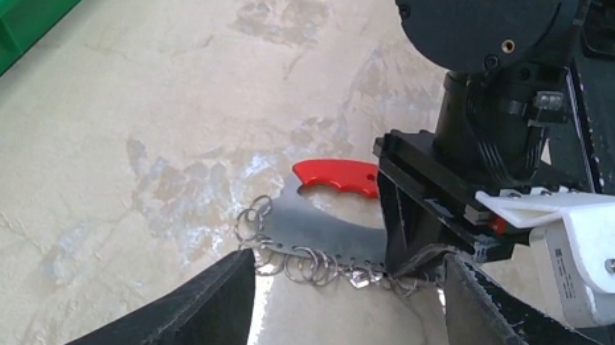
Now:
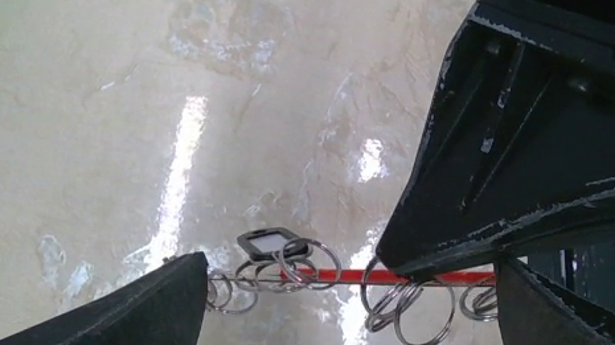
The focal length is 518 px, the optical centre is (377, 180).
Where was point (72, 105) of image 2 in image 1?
[163, 60]
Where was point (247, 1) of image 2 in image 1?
[297, 1]
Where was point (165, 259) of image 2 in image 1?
[226, 158]
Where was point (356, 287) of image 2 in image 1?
hidden
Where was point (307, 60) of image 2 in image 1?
[344, 35]
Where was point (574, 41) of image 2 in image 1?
moved
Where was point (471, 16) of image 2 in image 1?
moved
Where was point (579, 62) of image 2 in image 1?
moved
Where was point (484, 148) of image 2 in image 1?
moved
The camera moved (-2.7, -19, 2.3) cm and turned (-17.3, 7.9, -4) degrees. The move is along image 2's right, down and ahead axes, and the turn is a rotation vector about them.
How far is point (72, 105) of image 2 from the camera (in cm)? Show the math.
Same point in image 1: (163, 60)
Lens distortion: small
Corrected for the turn = (163, 60) rotated by (17.3, -7.9, 4) degrees = (52, -163)
Parallax in y = -163 − 105 = -268 px
Pixels from centre = -163 − 180 = -343 px
Depth = (focal length × move down − pixels from centre × move ahead) ÷ parallax = (518 × (-19) − (-343) × 2.3) ÷ (-268) = (-9842 − (-788.9)) ÷ (-268) = -9053.1 ÷ (-268) = 33.8 cm
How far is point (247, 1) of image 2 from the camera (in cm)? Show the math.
Same point in image 1: (297, 1)
Lens distortion: small
Corrected for the turn = (297, 1) rotated by (17.3, -7.9, 4) degrees = (222, -222)
Parallax in y = -222 − 1 = -223 px
Pixels from centre = -222 − 180 = -402 px
Depth = (focal length × move down − pixels from centre × move ahead) ÷ parallax = (518 × (-19) − (-402) × 2.3) ÷ (-223) = (-9842 − (-924.6)) ÷ (-223) = -8917.4 ÷ (-223) = 40.0 cm
